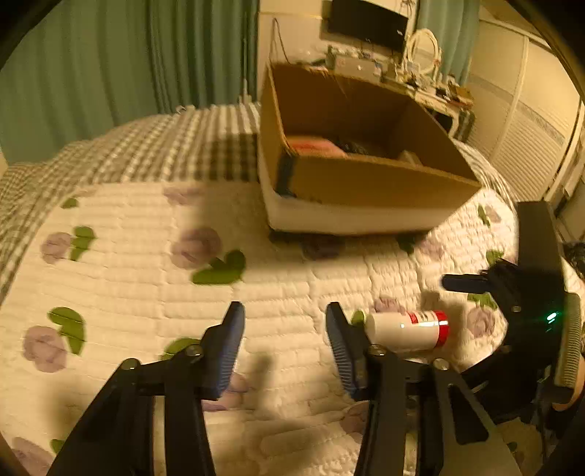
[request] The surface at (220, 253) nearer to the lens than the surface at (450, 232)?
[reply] Yes.
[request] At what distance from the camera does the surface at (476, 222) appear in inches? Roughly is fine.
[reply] 10
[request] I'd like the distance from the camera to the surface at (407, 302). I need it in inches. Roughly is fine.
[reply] 8
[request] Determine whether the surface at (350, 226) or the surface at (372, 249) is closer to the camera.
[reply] surface at (350, 226)
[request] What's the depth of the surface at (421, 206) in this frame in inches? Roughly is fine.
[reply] 7
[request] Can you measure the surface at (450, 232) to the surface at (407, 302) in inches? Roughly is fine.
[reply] 5
